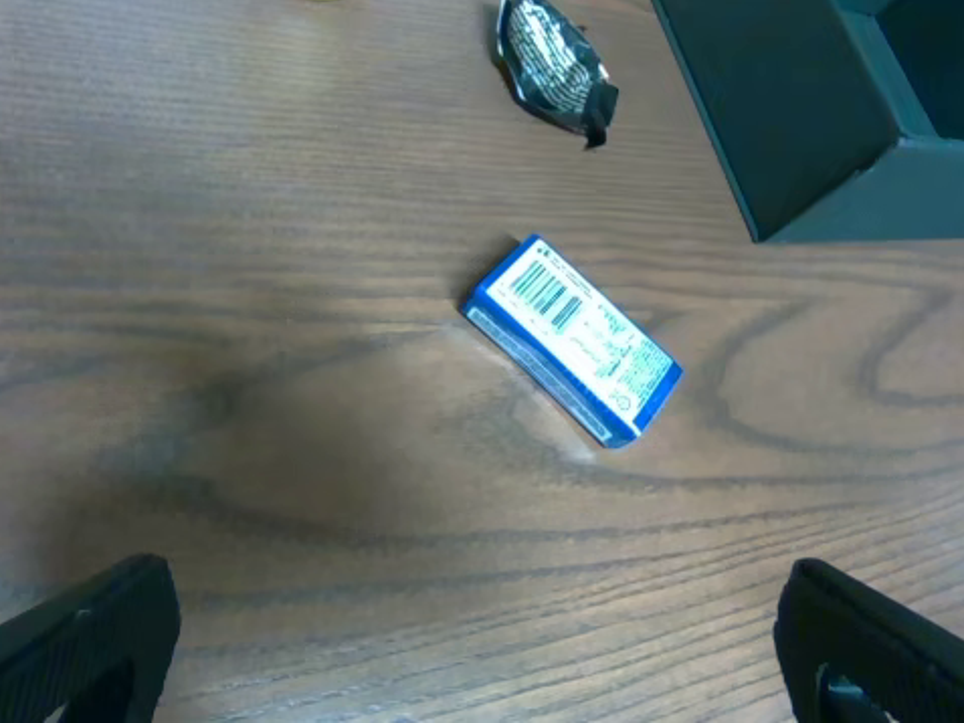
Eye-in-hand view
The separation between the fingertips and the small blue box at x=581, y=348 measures 6 in.
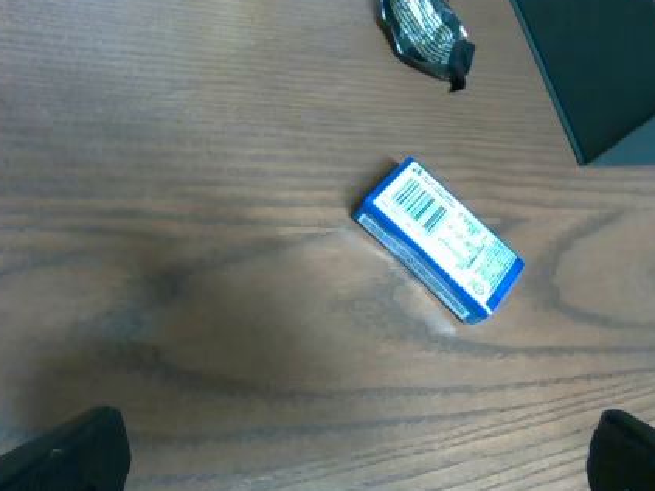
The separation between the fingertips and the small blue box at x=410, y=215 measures 6 in.
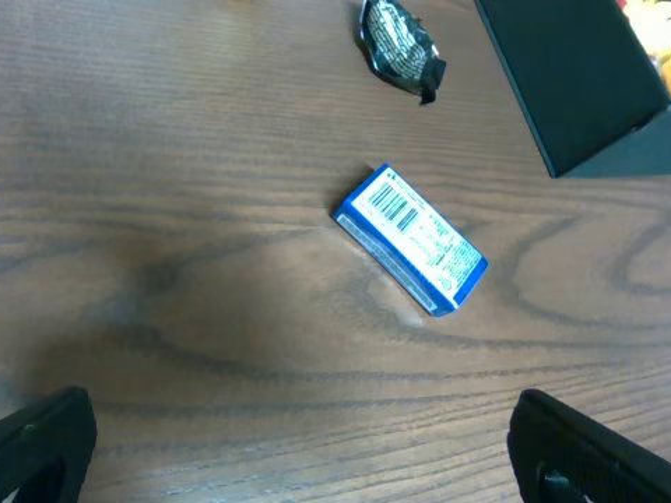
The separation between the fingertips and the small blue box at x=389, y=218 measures 6 in.
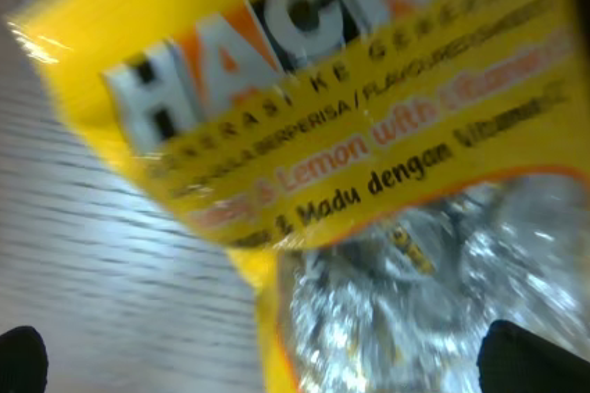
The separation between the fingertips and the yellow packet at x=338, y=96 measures 2 in.
